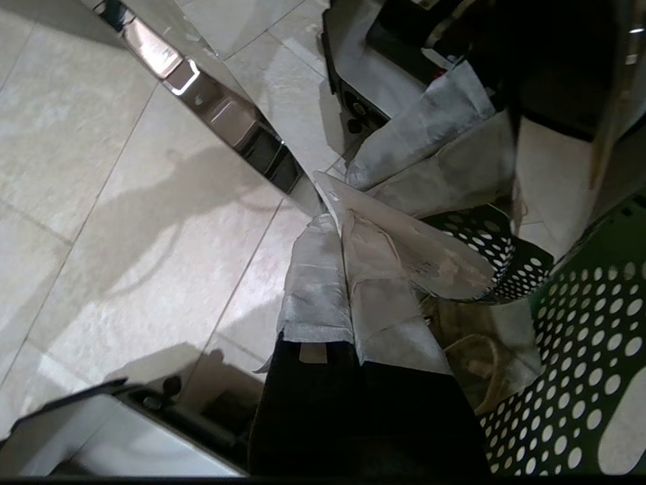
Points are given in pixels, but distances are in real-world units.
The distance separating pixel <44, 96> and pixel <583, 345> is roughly 106 centimeters.
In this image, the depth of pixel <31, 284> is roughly 85 centimeters.
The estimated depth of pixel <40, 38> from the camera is 92 centimeters.
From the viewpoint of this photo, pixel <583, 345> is 49 centimeters away.
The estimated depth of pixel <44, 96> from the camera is 90 centimeters.
